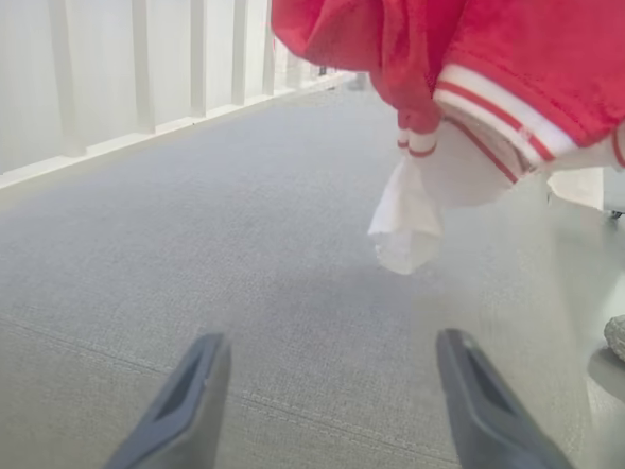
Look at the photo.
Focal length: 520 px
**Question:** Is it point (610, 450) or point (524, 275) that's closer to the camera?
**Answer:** Point (524, 275).

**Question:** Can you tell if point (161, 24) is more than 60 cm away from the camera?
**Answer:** Yes.

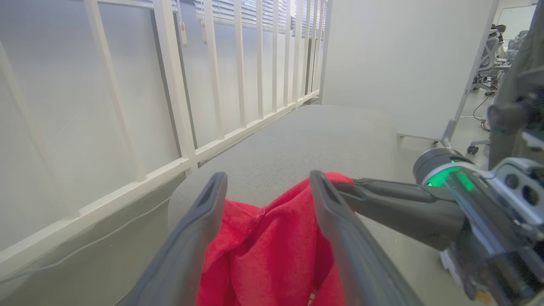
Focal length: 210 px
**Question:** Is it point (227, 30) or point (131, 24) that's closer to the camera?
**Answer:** Point (131, 24).

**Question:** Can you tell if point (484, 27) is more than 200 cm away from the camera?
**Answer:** No.

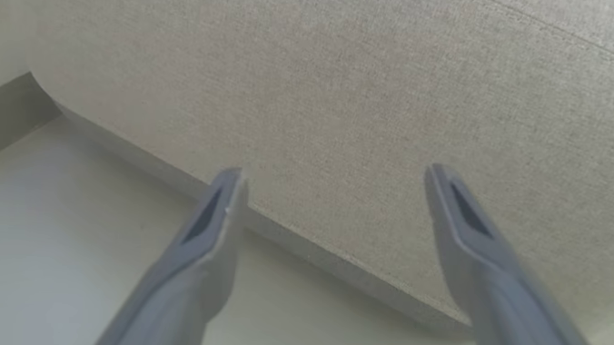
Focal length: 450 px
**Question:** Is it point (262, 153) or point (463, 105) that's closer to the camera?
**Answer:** Point (463, 105).

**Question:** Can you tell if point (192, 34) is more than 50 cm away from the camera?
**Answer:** No.

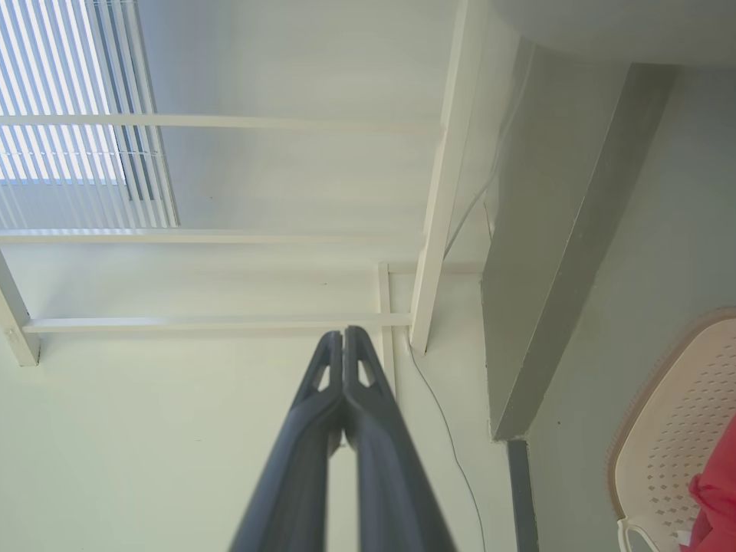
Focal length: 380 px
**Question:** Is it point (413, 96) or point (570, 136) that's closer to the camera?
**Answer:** Point (570, 136).

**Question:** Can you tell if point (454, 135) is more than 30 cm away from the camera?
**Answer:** Yes.

